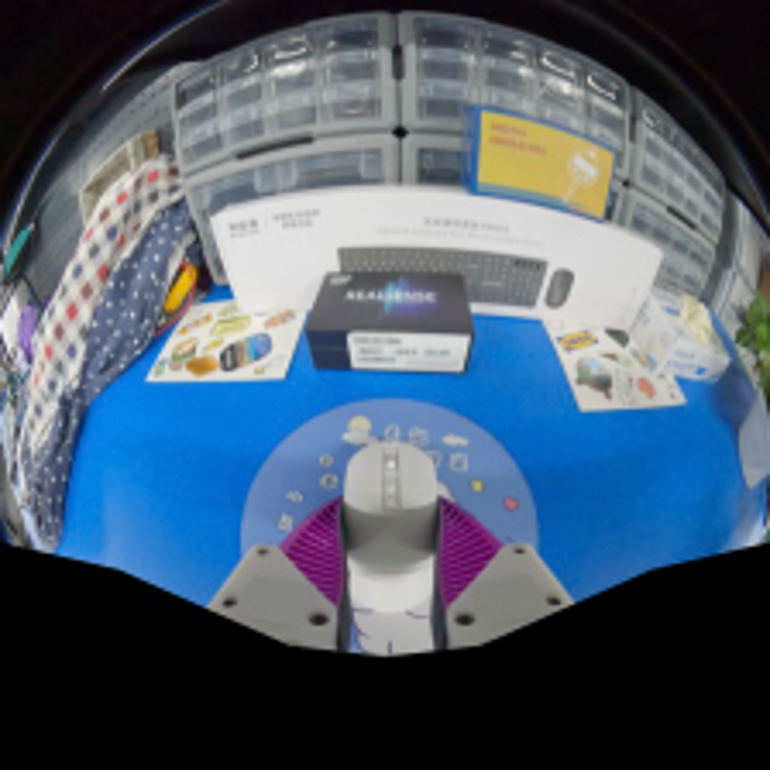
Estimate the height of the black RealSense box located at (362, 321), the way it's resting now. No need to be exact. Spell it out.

five centimetres

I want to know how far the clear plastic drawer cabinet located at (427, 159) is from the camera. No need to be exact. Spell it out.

twenty-five centimetres

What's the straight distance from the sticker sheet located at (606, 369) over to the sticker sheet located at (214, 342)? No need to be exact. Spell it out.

forty-six centimetres

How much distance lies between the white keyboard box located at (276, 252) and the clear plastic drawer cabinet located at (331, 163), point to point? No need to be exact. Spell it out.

twelve centimetres

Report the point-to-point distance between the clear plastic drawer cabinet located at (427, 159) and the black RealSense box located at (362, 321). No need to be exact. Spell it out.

nineteen centimetres

